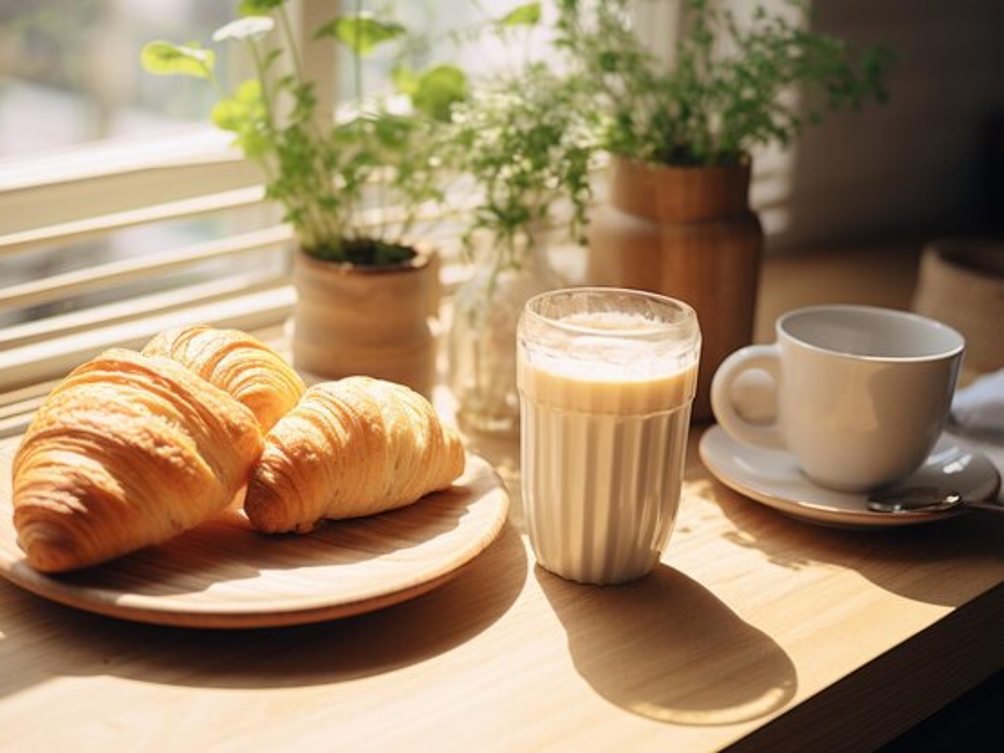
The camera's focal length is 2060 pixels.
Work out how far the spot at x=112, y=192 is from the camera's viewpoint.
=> It's roughly 123 centimetres from the lens.
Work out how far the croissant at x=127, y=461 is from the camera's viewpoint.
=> It's roughly 89 centimetres from the lens.
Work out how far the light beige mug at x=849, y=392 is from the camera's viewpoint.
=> It's roughly 100 centimetres from the lens.
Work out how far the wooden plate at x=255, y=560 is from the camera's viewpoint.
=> It's roughly 92 centimetres from the lens.
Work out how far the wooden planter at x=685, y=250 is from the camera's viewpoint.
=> It's roughly 113 centimetres from the lens.
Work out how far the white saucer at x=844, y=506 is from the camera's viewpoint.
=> It's roughly 102 centimetres from the lens.
